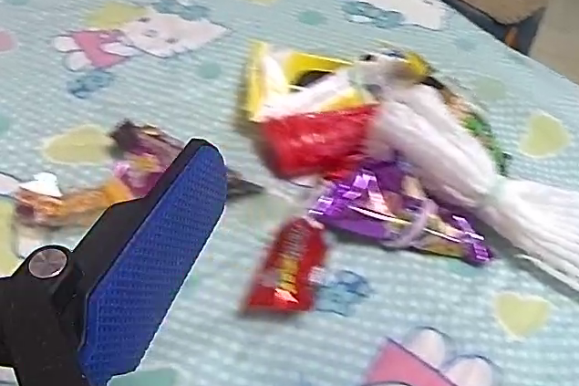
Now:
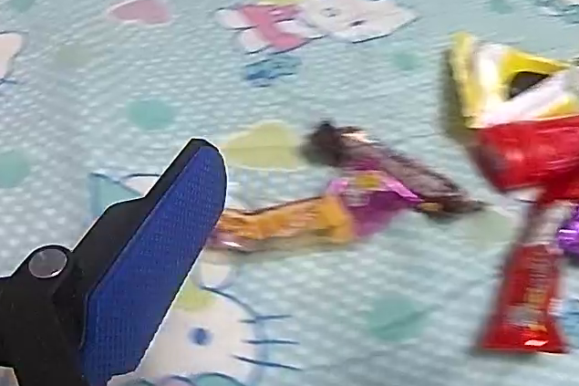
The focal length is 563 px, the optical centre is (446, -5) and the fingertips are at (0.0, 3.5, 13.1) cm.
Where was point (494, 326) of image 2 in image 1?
[253, 290]
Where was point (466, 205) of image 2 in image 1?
[241, 188]
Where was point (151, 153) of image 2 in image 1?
out of view
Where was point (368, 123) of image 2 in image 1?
[168, 123]
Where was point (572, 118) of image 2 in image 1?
[347, 108]
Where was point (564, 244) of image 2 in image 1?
[323, 218]
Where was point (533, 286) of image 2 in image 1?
[288, 254]
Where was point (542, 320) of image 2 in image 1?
[294, 285]
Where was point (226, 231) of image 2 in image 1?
[39, 210]
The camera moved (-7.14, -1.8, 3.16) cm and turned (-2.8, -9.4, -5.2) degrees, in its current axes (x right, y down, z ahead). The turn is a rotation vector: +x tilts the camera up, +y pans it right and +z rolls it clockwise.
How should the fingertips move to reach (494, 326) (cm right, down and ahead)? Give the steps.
Match in image 1: (253, 290)
Lens distortion: too large to triangulate
Depth by eye ~ 17.8 cm
Right of the camera ~ 1.7 cm
Down from the camera ~ 12.0 cm
From the fingertips = (right, down, depth) - fingertips = (1.7, 12.0, 17.8) - (0.0, 3.5, 13.1) = (1.7, 8.5, 4.7) cm
Between the fingers? no
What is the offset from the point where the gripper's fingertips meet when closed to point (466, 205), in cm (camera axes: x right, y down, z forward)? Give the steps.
Match in image 1: (241, 188)
Lens distortion: too large to triangulate
Depth by eye ~ 22.6 cm
Right of the camera ~ 0.8 cm
Down from the camera ~ 8.9 cm
From the fingertips = (right, down, depth) - fingertips = (0.8, 8.9, 22.6) - (0.0, 3.5, 13.1) = (0.8, 5.4, 9.5) cm
Between the fingers? no
